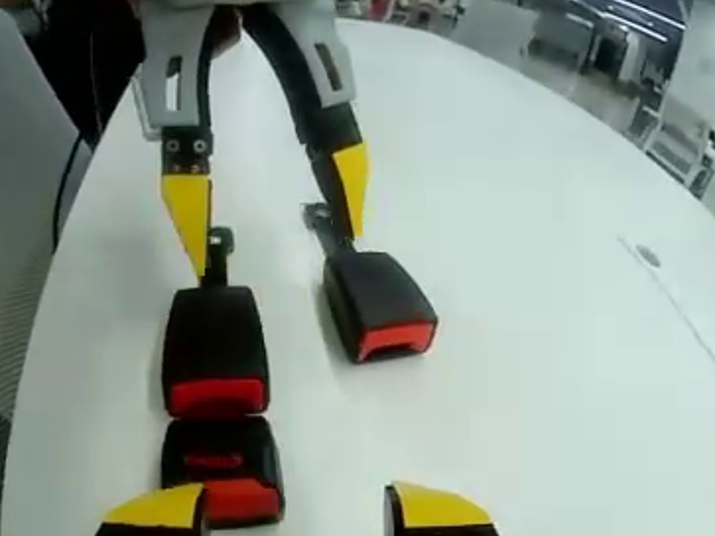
<question>Please estimate how far the surface at (x=95, y=424) lies from the surface at (x=595, y=241). (Unit: centimetres)</question>
<answer>48.3 cm.</answer>
<question>depth of the surface at (x=595, y=241)
(Unit: centimetres)</question>
<answer>41.5 cm.</answer>
<question>Estimate depth: the surface at (x=601, y=249). (Unit: centimetres)</question>
<answer>40.6 cm.</answer>
<question>Guess how far the surface at (x=318, y=259) is from the lens. (Unit: centimetres)</question>
<answer>29.7 cm.</answer>
<question>Would you say the surface at (x=473, y=217) is behind the surface at (x=95, y=424), depth-wise, from the camera's view? True or false?</question>
<answer>True.</answer>
